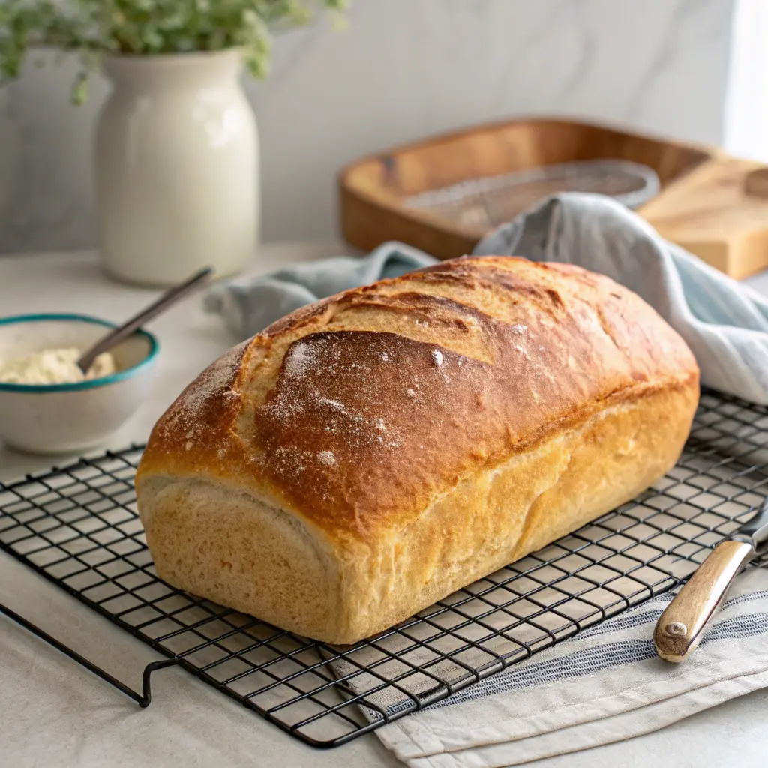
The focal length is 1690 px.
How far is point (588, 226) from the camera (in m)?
0.93
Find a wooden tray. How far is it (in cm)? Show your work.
Pixel: (483, 159)
Opposite edges: (342, 205), (713, 150)
Size in pixels = √((713 - 342)² + (205 - 150)²) = 375 px
Real size ≈ 26.4 cm
Distance from the camera = focal length × real size / size in pixels = 1690 × 26.4 / 375 = 119.0 cm
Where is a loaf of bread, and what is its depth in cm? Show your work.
Pixel: (413, 441)
Opposite edges: (148, 537), (682, 345)
Size in pixels = √((682 - 148)² + (537 - 345)²) = 567 px
Real size ≈ 24.1 cm
Distance from the camera = focal length × real size / size in pixels = 1690 × 24.1 / 567 = 71.8 cm
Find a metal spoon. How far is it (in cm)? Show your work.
Pixel: (144, 317)
Opposite edges: (77, 364), (211, 268)
Size in pixels = √((211 - 77)² + (364 - 268)²) = 165 px
Real size ≈ 8.4 cm
Distance from the camera = focal length × real size / size in pixels = 1690 × 8.4 / 165 = 86.0 cm
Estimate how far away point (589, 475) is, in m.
0.76
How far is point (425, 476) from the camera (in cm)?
69.5
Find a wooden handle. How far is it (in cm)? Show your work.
Pixel: (700, 601)
Opposite edges: (661, 657), (741, 541)
Size in pixels = √((741 - 661)² + (657 - 541)²) = 141 px
Real size ≈ 5.8 cm
Distance from the camera = focal length × real size / size in pixels = 1690 × 5.8 / 141 = 69.5 cm
